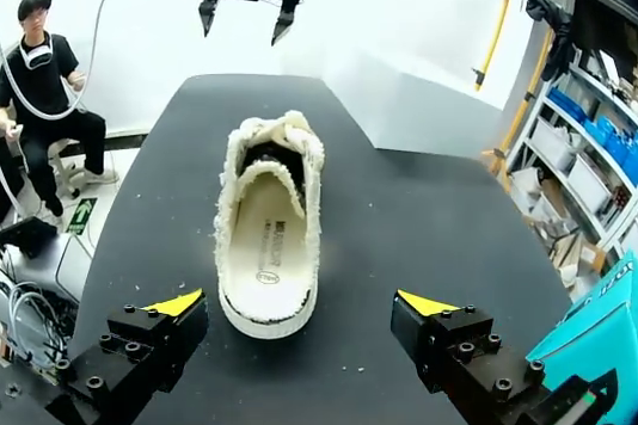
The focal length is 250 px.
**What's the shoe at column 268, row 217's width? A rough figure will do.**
Just about 8 centimetres.

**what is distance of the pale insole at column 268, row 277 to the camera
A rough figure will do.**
Estimated at 18 centimetres.

